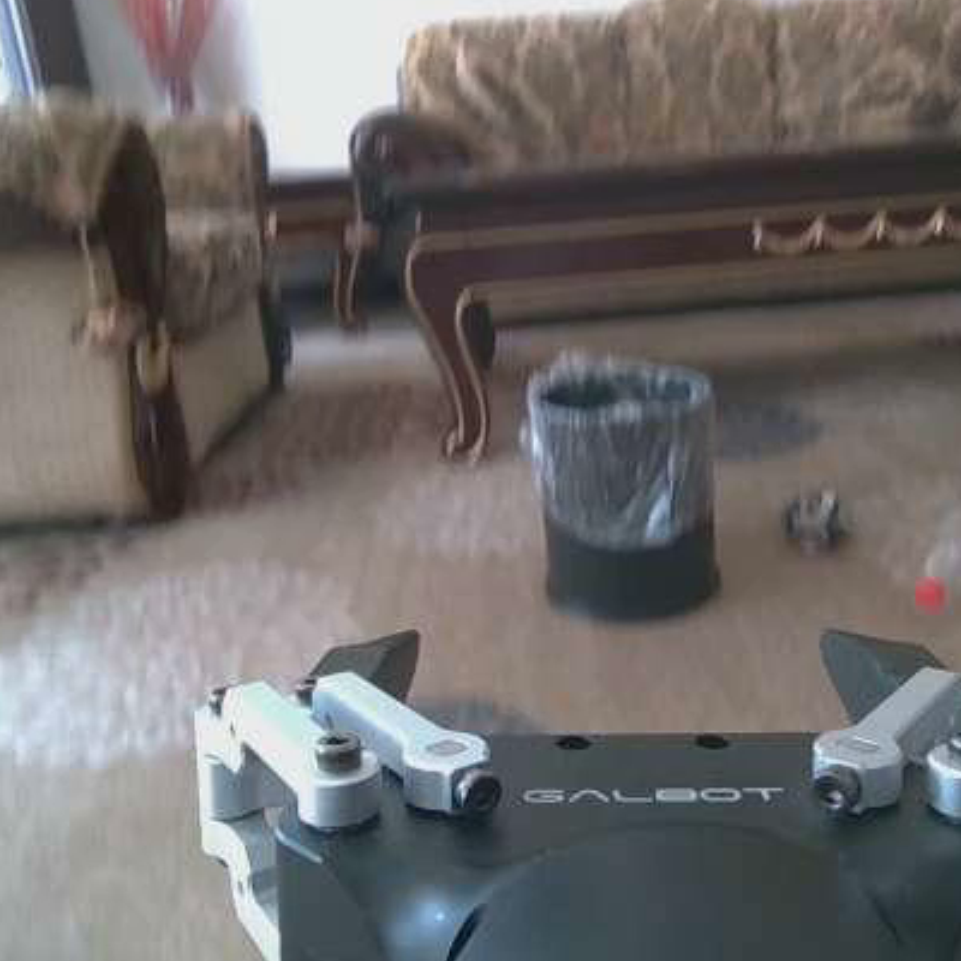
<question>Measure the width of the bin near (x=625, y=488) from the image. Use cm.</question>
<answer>around 21.0 cm</answer>
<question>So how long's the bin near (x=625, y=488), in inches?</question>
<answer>around 13.1 in</answer>
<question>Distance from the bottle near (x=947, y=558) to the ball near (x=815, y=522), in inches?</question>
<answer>around 7.1 in</answer>
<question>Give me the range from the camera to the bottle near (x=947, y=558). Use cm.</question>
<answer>around 114.3 cm</answer>
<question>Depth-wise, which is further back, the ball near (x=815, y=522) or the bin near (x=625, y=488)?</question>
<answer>the ball</answer>
